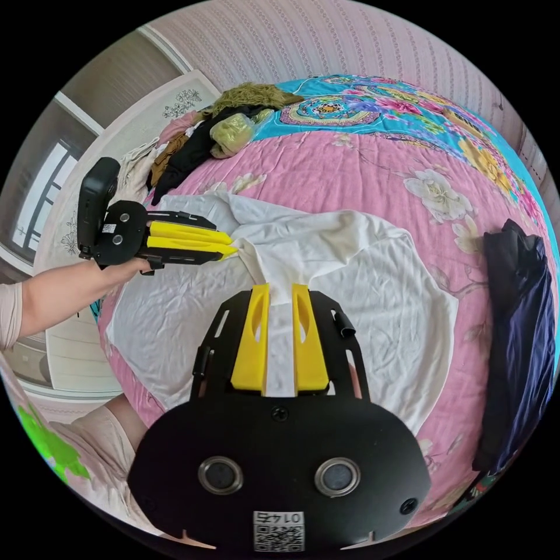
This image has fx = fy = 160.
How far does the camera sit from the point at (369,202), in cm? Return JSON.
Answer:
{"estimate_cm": 18.8}
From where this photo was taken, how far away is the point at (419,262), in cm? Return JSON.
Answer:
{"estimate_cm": 15.1}
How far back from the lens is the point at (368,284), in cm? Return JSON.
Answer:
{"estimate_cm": 17.1}
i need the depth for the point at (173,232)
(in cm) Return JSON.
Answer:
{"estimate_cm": 16.0}
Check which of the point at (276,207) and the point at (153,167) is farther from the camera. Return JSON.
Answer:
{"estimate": "point at (153,167)"}
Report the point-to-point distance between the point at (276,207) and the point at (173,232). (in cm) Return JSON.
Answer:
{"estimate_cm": 14.9}
